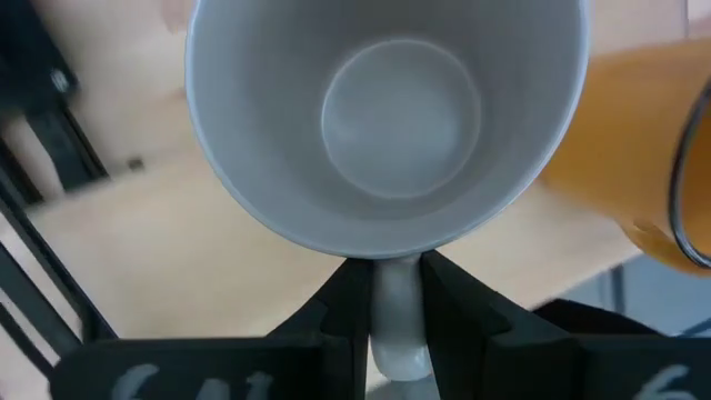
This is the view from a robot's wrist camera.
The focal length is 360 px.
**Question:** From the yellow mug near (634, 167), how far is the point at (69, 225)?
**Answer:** 10.8 in or so.

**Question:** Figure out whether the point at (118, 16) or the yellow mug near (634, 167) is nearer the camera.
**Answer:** Looks like the yellow mug near (634, 167).

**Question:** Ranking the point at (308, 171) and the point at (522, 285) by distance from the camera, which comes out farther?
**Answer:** The point at (522, 285), it's more distant.

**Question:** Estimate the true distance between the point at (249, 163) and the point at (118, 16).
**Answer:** Around 11.2 in, point to point.

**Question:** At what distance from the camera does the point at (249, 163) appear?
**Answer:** Around 3.6 in.

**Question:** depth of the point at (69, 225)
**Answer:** Roughly 7.2 in.

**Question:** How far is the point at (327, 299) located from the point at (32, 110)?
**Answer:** Estimated: 12.7 in.

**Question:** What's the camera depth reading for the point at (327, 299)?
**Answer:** It's 2.9 in away.

